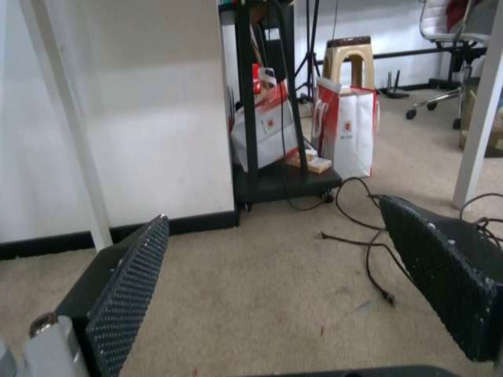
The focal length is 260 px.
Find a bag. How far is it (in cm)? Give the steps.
Position in the image: (346, 113)
Edge pixels: (312, 125), (374, 133)
Size in pixels = sqrt((374 - 312)**2 + (133 - 125)**2) = 63 px
Real size ~ 27.8 cm
Depth = focal length * real size / size in pixels = 260 * 27.8 / 63 = 114.7 cm
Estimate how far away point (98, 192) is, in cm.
81.7
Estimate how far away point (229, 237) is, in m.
0.872
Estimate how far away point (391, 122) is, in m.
1.911
